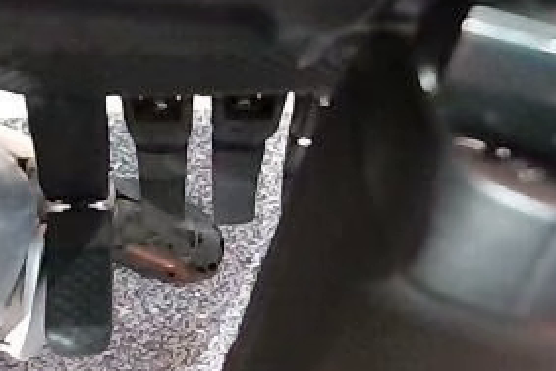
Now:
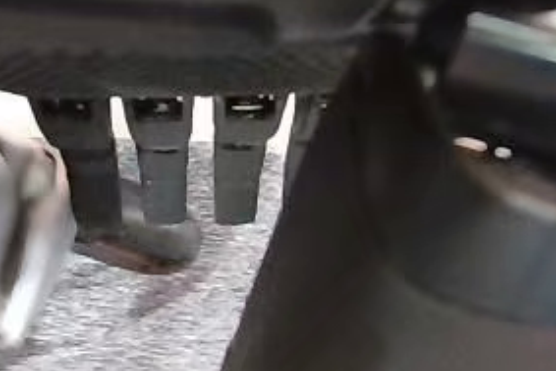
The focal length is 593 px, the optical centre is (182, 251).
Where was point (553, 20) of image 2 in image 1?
moved
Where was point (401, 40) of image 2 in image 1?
on the gripper
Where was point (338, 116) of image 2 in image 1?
on the gripper
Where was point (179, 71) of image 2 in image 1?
on the gripper
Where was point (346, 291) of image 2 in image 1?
on the gripper
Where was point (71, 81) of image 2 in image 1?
on the gripper
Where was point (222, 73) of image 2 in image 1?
on the gripper
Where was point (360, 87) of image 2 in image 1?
on the gripper
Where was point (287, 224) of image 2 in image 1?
on the gripper
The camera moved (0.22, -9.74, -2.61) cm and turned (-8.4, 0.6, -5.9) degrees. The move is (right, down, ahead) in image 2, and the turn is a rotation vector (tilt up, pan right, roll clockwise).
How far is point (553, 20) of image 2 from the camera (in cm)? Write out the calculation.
In image 1: it moved, so can't triangulate
Estimated depth ≈ 5.2 cm
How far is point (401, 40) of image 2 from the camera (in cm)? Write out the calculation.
In image 1: it moves with the camera, so can't triangulate
Estimated depth ≈ 5.8 cm
